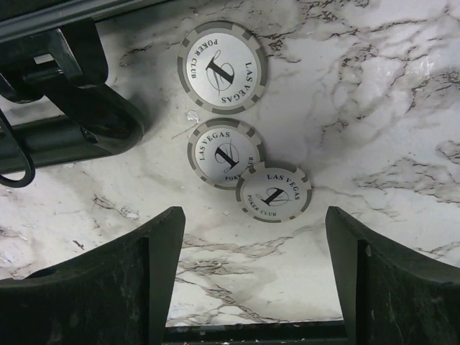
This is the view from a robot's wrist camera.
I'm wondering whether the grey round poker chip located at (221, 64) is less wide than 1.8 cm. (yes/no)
No.
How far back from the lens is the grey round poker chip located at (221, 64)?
13.6 cm.
